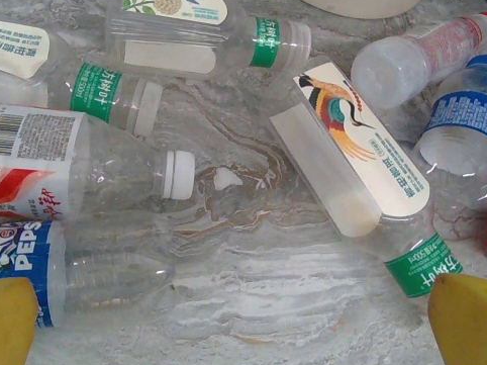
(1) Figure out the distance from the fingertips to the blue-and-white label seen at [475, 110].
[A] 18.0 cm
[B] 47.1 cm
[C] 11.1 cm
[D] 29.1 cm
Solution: D
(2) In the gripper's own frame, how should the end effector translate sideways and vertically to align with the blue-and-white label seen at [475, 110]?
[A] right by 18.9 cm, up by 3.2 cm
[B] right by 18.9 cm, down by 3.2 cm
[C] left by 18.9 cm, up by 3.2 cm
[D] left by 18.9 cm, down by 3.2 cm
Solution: B
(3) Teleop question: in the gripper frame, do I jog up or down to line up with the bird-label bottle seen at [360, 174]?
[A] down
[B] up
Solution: A
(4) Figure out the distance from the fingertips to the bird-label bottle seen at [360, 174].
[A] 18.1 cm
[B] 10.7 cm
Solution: A
